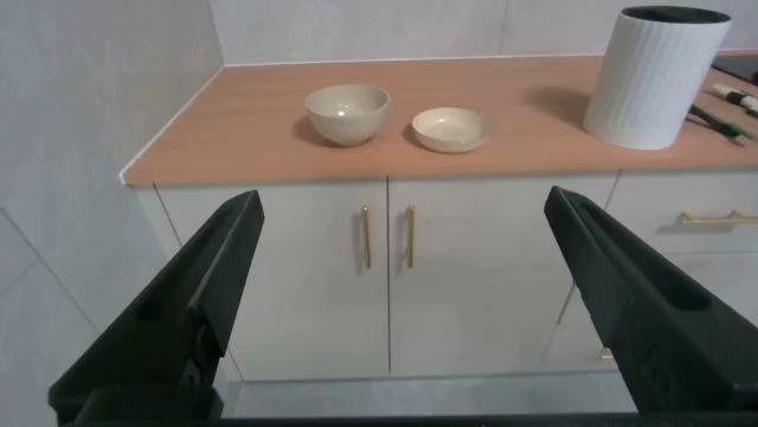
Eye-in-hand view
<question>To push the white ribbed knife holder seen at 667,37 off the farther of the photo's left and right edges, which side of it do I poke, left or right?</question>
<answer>Right.</answer>
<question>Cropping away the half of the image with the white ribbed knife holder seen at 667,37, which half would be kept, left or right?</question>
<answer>Left.</answer>
